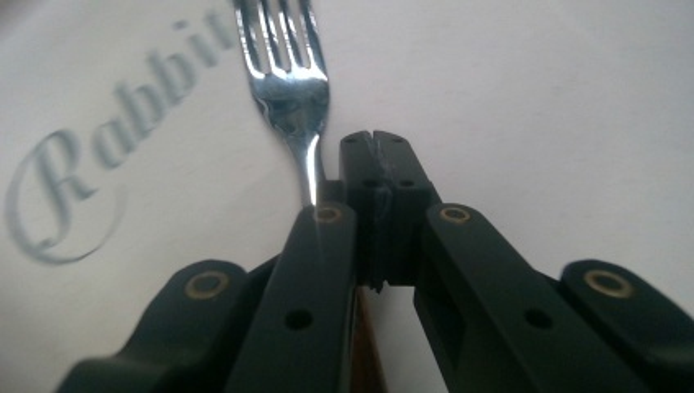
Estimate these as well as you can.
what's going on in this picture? a dark gripper with its jaws together is over a white surface with a shiny metal fork and some printed lettering on it.
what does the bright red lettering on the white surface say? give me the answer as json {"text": "rabbit", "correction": "the lettering is grey, not bright red"}
What's the camera depth reading for point <644, 195>, in cm? 12.3
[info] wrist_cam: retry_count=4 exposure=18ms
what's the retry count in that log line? the retry count is 4.
Give me the direct distance from point <691, 161> to the fork at <285, 77>. Measure in cm. 14.7
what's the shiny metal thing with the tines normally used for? it's normally used for picking up and eating food.
How far into the scene is point <614, 105>, counting from the camera, in cm? 12.5
Give me the difference in range between the fork at <285, 77> and point <229, 289>, the first being farther. Measure in cm. 5.0
